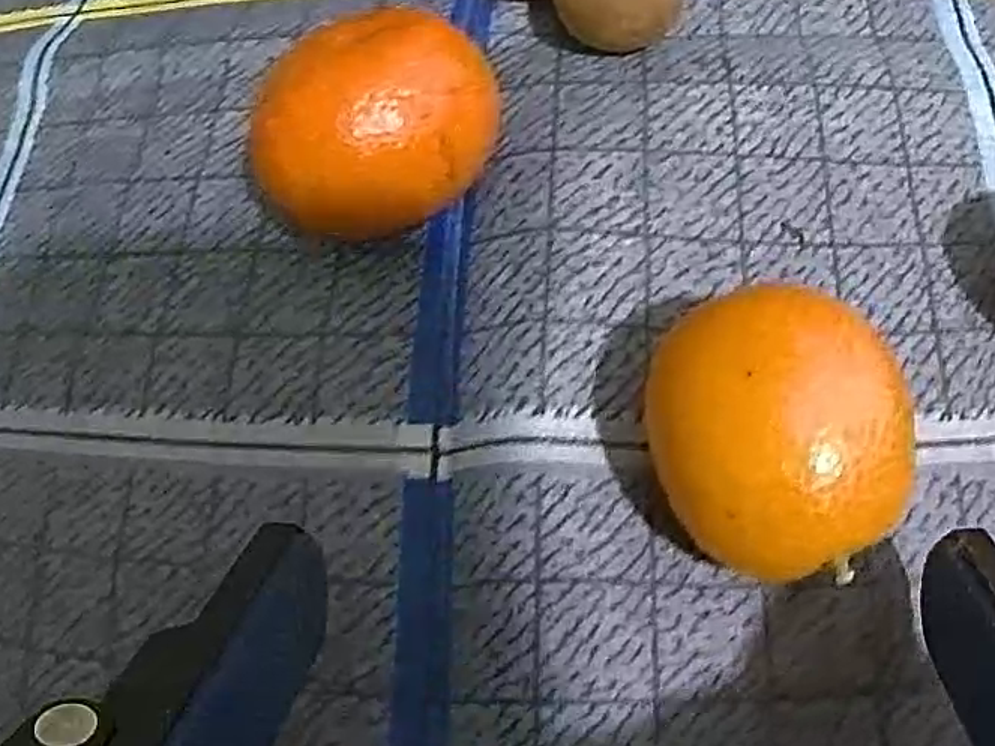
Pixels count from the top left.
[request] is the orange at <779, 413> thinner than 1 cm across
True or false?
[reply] false
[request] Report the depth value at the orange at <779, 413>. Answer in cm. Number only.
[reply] 11.1
